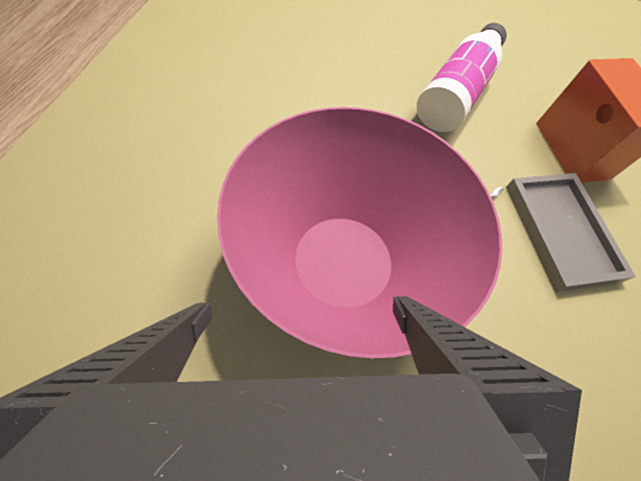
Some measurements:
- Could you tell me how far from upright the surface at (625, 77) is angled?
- About 90 deg.
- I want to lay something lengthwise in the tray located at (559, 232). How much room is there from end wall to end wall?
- About 3.7 inches.
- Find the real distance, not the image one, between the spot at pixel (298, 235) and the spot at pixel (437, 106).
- About 7.4 inches.
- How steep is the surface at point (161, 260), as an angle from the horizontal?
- About 0 deg.
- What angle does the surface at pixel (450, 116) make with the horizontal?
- About 90 deg.
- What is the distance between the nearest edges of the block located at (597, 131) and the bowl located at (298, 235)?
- About 6.3 inches.
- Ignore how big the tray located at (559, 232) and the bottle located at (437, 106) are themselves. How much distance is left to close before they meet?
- About 2.8 inches.
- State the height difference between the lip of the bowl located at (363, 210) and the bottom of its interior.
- About 3.0 inches.
